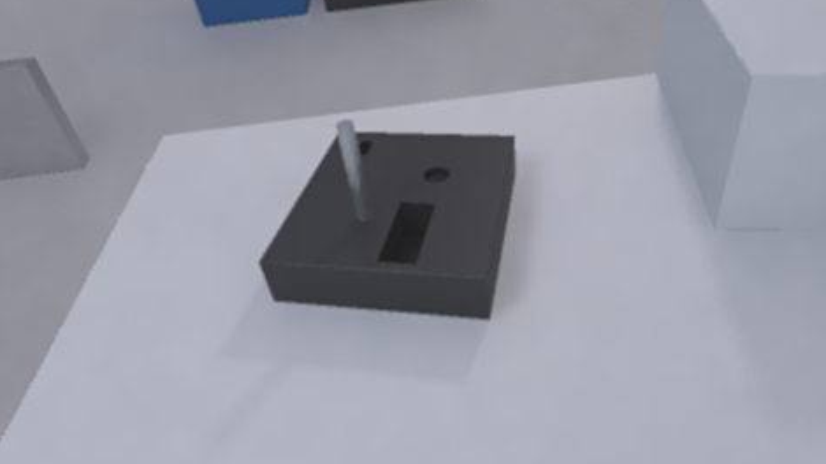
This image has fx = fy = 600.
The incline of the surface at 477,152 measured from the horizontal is 0°.
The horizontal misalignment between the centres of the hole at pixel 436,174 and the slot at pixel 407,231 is 5 centimetres.
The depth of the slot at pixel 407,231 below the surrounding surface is 2 centimetres.
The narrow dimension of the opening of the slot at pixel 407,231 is 2 centimetres.
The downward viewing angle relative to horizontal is 40°.
